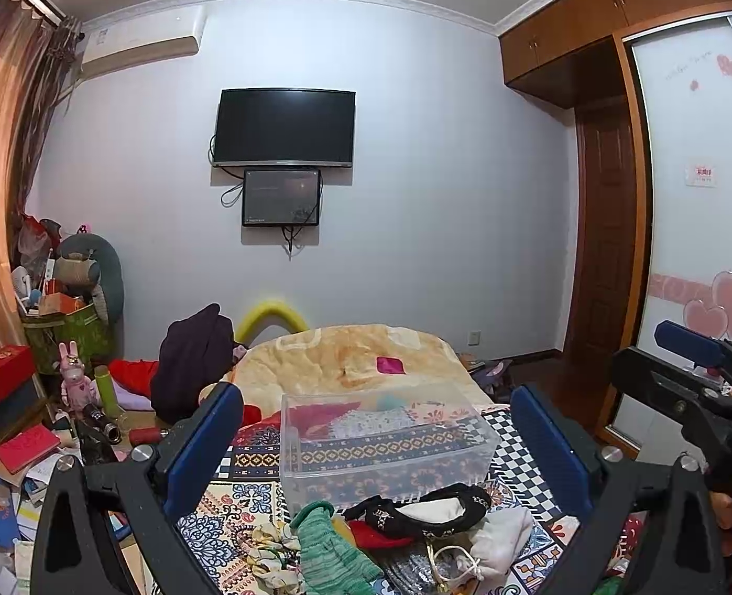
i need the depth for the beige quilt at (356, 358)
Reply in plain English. It's 37.8 inches away.
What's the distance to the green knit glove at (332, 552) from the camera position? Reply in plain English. About 8.3 inches.
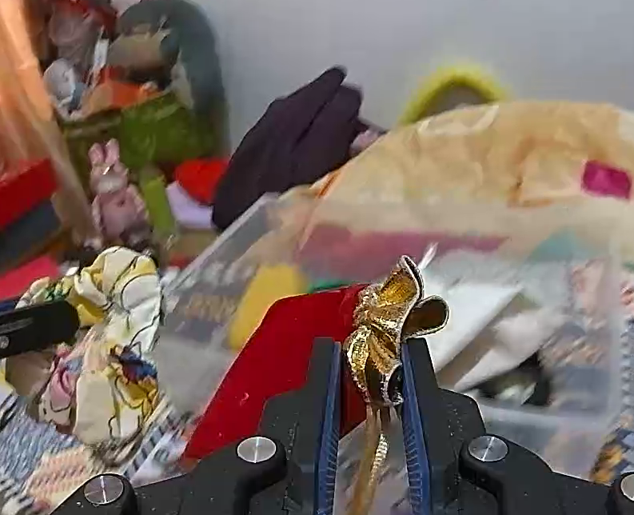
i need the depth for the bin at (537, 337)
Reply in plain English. It's 9.2 inches away.
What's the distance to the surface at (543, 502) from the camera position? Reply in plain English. About 2.4 inches.
